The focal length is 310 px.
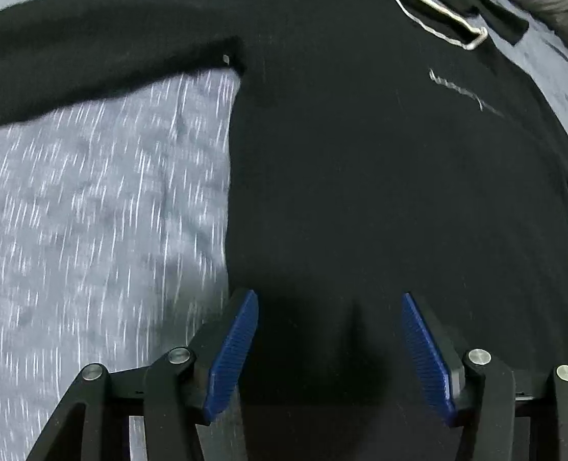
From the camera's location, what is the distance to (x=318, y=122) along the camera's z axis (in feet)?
0.662

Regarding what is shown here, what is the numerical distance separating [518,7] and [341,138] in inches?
38.16

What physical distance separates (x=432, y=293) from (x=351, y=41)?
0.219 m

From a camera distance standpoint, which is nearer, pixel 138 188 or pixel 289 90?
pixel 138 188

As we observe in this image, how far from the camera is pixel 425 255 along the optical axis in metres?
0.202

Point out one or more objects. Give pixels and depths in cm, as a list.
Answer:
- black long-sleeved sweater (378, 149): 21.3 cm
- blue-grey bedspread (72, 220): 14.5 cm

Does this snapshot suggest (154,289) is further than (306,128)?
No

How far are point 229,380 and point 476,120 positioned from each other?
0.321 metres

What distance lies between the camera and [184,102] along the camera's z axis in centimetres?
18.2

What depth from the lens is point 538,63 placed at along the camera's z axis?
1.525 ft

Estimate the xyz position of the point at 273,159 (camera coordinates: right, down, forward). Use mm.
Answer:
(-7, -42, 187)

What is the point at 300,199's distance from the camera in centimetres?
18.7

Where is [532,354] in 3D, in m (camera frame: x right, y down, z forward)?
(0.219, 0.119, 0.205)

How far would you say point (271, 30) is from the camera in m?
0.203

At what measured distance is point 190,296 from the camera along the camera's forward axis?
0.160 m

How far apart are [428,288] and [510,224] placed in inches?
5.10

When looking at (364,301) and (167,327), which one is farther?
(364,301)

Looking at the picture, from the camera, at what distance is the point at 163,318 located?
0.498 feet
